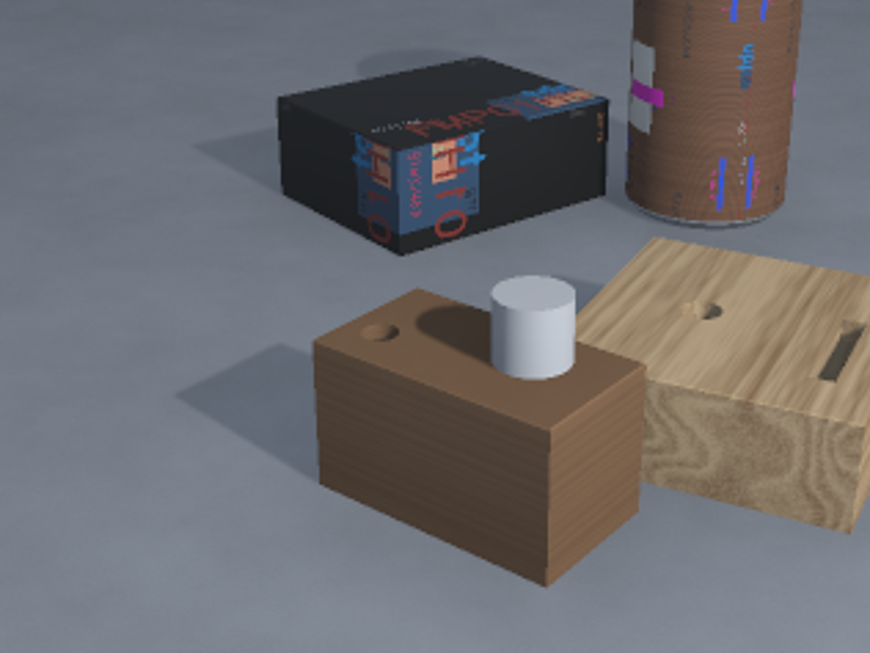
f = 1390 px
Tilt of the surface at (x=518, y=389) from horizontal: 2 degrees
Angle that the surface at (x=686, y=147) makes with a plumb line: 0 degrees
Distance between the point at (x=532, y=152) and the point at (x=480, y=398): 23.2 cm
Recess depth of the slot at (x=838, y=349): 0.7 cm
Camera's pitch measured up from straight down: 64 degrees
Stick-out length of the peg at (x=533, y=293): 1.9 cm
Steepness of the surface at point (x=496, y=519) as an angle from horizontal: 90 degrees
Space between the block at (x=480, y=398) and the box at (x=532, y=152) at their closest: 12.5 cm
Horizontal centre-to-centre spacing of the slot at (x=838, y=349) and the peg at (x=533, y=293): 9.2 cm
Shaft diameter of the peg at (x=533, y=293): 2.1 cm
